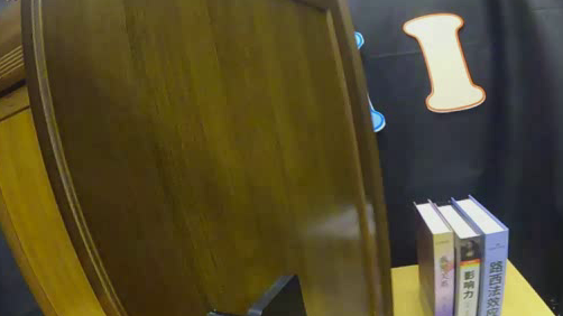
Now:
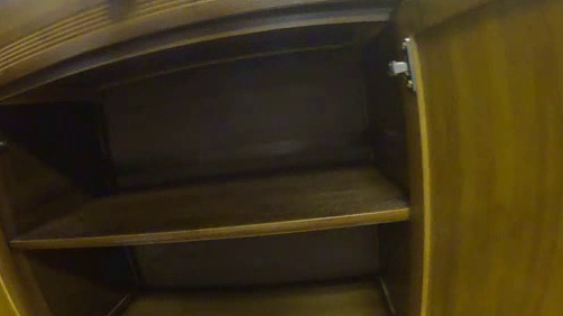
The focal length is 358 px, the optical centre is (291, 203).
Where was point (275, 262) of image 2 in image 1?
hidden
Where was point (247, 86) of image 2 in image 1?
hidden
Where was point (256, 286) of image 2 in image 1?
hidden
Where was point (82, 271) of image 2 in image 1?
hidden
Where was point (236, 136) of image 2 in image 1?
hidden
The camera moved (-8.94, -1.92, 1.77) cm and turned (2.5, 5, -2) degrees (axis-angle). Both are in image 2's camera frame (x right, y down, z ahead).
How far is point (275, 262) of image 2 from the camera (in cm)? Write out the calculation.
In image 1: hidden, so can't triangulate
Depth by eye ≈ 78.1 cm
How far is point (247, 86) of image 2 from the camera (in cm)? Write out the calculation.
In image 1: hidden, so can't triangulate
Depth by eye ≈ 65.8 cm
